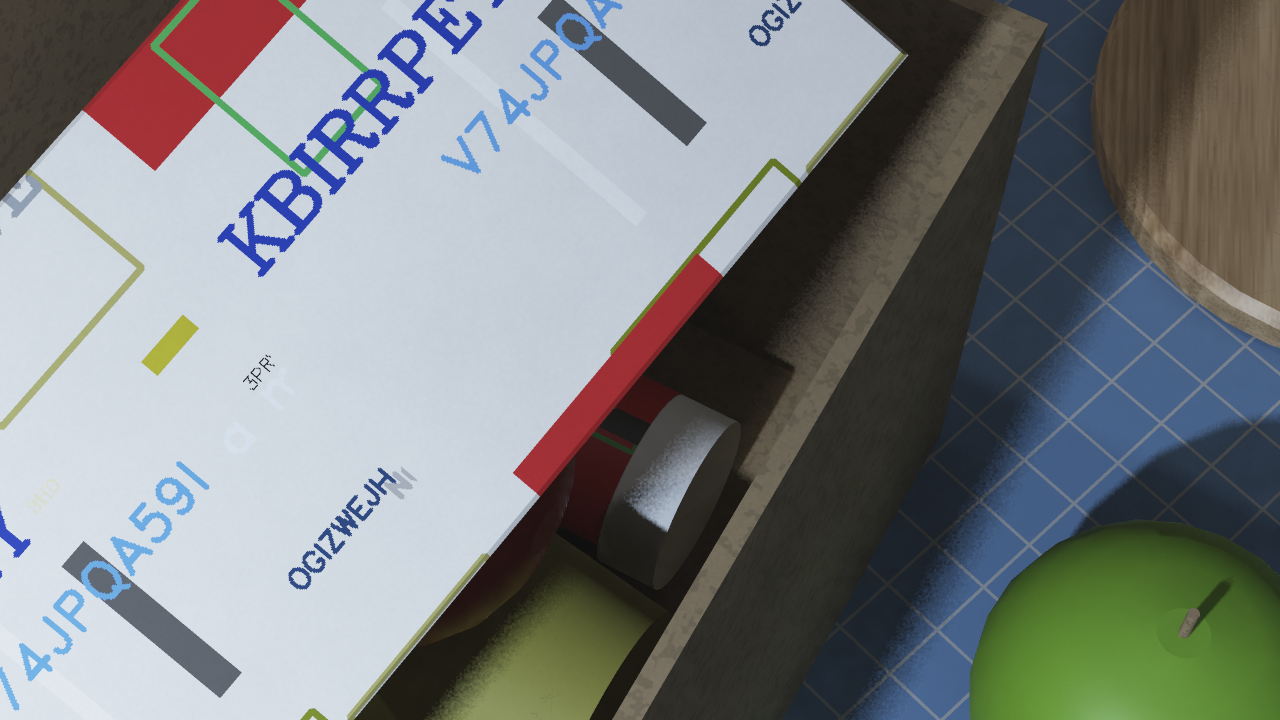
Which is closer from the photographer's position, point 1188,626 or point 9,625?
point 9,625

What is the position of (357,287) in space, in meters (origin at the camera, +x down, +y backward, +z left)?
(-0.011, -0.401, 0.044)

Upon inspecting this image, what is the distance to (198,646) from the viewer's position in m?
0.393

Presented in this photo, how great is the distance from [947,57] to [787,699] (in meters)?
0.166

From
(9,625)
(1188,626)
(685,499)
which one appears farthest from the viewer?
(685,499)

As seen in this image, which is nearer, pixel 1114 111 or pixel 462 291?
pixel 462 291

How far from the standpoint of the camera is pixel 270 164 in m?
0.400

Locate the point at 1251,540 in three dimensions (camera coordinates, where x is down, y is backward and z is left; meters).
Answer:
(0.045, -0.633, -0.151)

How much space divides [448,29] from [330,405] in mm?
62

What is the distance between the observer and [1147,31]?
0.692m

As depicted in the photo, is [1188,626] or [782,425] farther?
[782,425]

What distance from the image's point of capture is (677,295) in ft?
1.338

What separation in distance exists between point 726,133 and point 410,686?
6.67 inches

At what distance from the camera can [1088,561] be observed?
556 millimetres

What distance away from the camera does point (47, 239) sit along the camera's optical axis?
394 millimetres

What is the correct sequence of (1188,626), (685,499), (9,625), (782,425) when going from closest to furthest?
(9,625)
(1188,626)
(685,499)
(782,425)

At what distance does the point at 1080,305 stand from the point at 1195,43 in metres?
0.083

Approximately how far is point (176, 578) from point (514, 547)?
10.4 cm

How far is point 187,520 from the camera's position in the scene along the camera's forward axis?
1.293ft

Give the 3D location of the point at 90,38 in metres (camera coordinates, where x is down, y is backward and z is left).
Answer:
(-0.072, -0.571, 0.122)

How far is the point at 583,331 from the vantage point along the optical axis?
1.330ft

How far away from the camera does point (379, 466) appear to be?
39.9cm

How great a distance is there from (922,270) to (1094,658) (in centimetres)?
10.3
